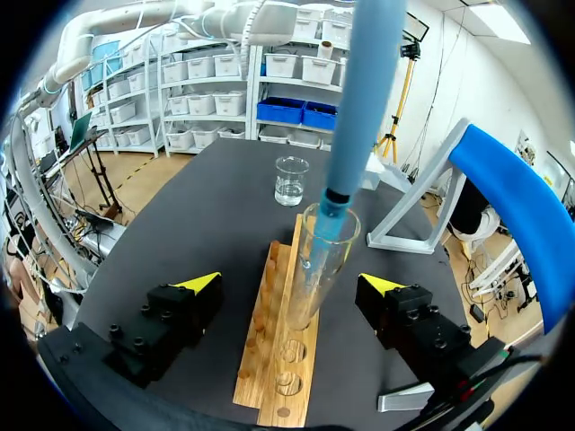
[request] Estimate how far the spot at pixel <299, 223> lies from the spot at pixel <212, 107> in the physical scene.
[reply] 201 centimetres.
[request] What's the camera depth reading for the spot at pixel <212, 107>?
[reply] 168 centimetres.
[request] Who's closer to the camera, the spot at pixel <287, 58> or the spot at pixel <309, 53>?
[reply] The spot at pixel <287, 58>.
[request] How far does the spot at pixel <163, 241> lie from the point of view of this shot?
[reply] 28 centimetres.
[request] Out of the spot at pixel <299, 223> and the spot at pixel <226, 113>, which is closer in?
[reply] The spot at pixel <299, 223>.
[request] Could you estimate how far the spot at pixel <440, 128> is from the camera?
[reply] 176 centimetres.
